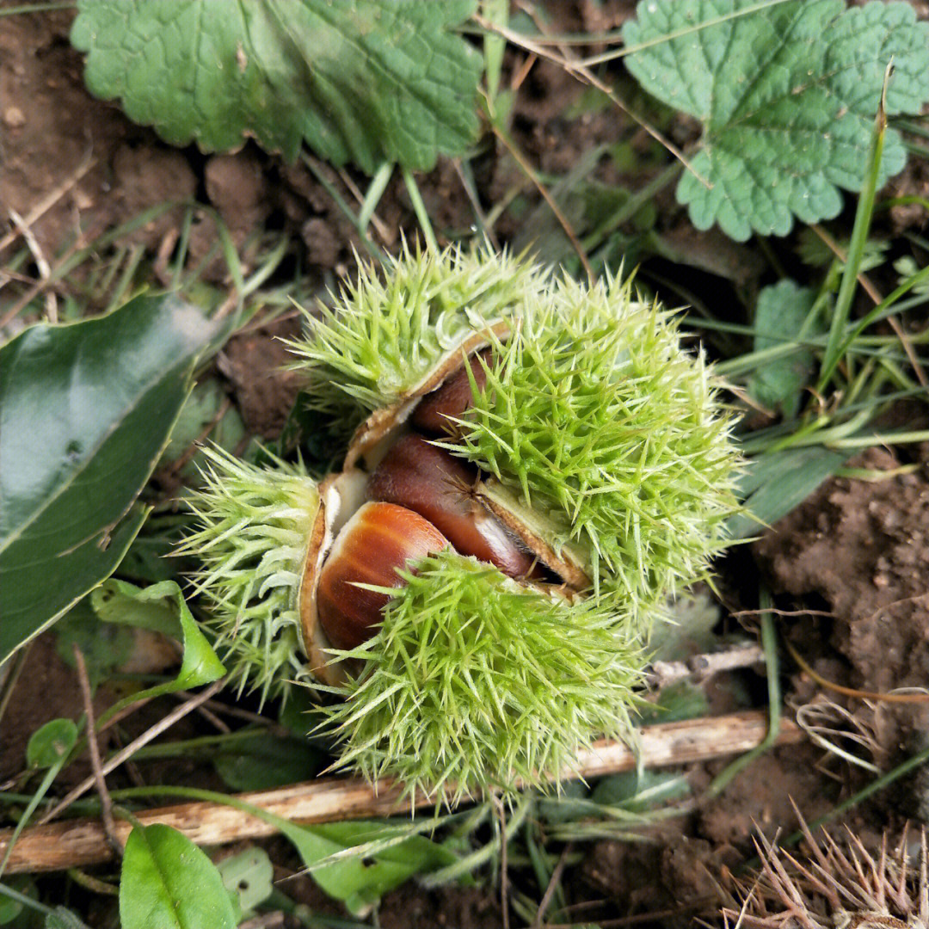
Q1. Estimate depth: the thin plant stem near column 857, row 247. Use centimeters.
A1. 18.7 cm

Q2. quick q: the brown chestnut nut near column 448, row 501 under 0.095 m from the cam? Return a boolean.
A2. false

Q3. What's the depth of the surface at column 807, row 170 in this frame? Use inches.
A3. 7.8 in

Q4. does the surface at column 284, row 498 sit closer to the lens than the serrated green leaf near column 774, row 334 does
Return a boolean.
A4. true

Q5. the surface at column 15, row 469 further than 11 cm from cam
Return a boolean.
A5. true

